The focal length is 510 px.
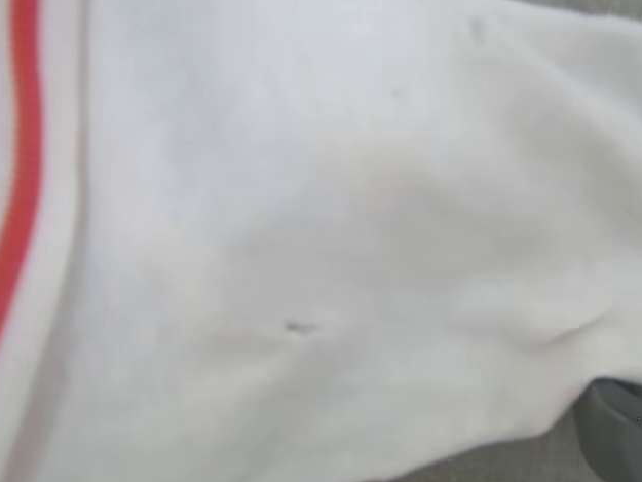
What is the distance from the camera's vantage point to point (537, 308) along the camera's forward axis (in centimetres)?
7.9

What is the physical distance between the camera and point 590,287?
8.0 centimetres

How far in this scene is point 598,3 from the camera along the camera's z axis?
8.9 centimetres

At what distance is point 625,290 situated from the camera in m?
0.079

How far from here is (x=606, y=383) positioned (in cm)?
7.7

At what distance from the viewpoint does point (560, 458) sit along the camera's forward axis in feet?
0.295
